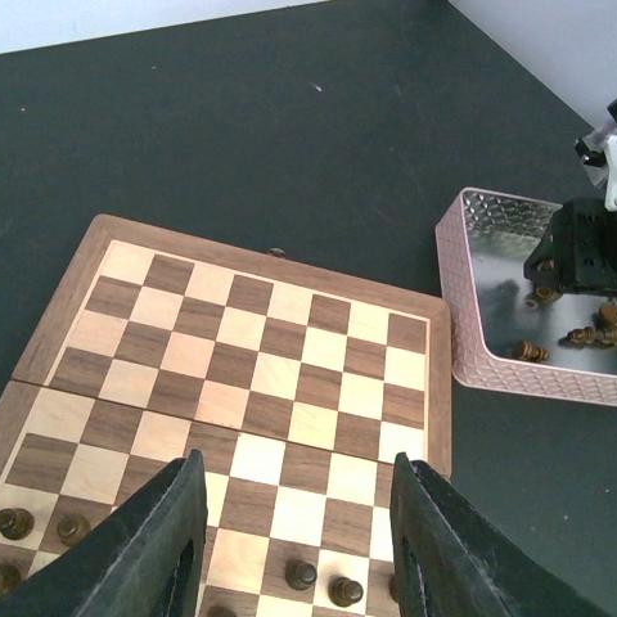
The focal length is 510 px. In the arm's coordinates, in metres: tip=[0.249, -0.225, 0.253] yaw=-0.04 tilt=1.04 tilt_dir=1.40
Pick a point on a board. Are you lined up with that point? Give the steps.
Board: at (176, 343)
Where the gripper would land, going straight down: (218, 584)
Gap right in the image ≈ -0.043 m
Gap up in the image ≈ 0.144 m
Image right, in the arm's axes = (cos(yaw), sin(yaw)) = (cos(-0.04), sin(-0.04)) = (0.999, -0.040)
Image up, in the arm's axes = (-sin(yaw), cos(yaw)) = (0.040, 0.999)
Move = gap right × image right + gap up × image up = -0.043 × (0.999, -0.040) + 0.144 × (0.040, 0.999) = (-0.037, 0.146) m
Target = tip + move = (0.249, -0.225) + (-0.037, 0.146) = (0.212, -0.079) m
Length of the move = √((-0.037)² + 0.146²) = 0.151 m
Lined up (within 0.02 m)? 0.151 ≥ 0.02, so no
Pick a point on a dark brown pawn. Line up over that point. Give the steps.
Dark brown pawn: at (14, 523)
Where the gripper would land, going straight down: (218, 584)
Gap right in the image ≈ -0.110 m
Gap up in the image ≈ 0.024 m
Image right, in the arm's axes = (cos(yaw), sin(yaw)) = (cos(-0.04), sin(-0.04)) = (0.999, -0.040)
Image up, in the arm's axes = (-sin(yaw), cos(yaw)) = (0.040, 0.999)
Move = gap right × image right + gap up × image up = -0.110 × (0.999, -0.040) + 0.024 × (0.040, 0.999) = (-0.109, 0.028) m
Target = tip + move = (0.249, -0.225) + (-0.109, 0.028) = (0.140, -0.197) m
Length of the move = √((-0.109)² + 0.028²) = 0.113 m
Lined up already (within 0.02 m)? 0.113 ≥ 0.02, so no
